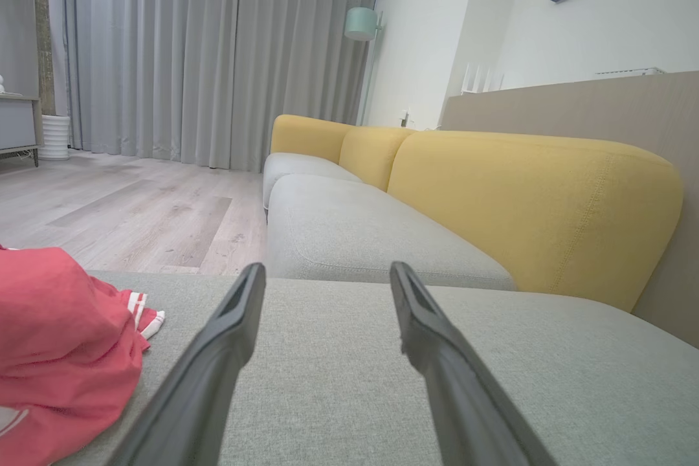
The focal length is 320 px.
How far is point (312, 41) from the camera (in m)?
3.213
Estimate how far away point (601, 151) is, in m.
0.676
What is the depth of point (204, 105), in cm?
322.2
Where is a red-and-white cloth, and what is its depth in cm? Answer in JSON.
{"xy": [30, 335], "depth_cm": 15.2}
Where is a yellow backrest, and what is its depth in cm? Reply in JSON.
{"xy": [562, 204], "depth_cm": 70.7}
